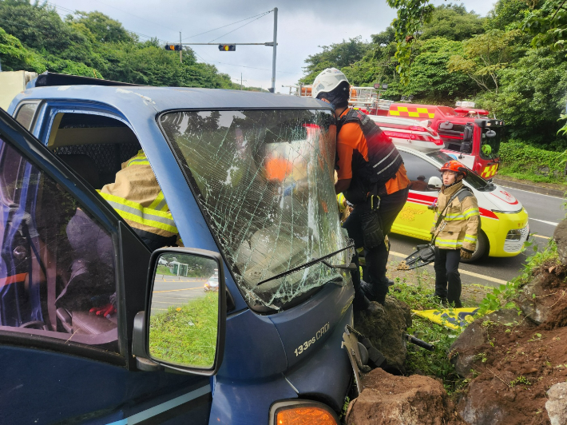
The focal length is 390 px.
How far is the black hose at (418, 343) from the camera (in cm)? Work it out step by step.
Opposite edges: (405, 335), (434, 349)
Real size ≈ 23.6 cm
Size in pixels = √((434 - 405)² + (349 - 335)²) = 32 px
Distance from the camera = focal length · real size / size in pixels = 390 · 23.6 / 32 = 287.6 cm
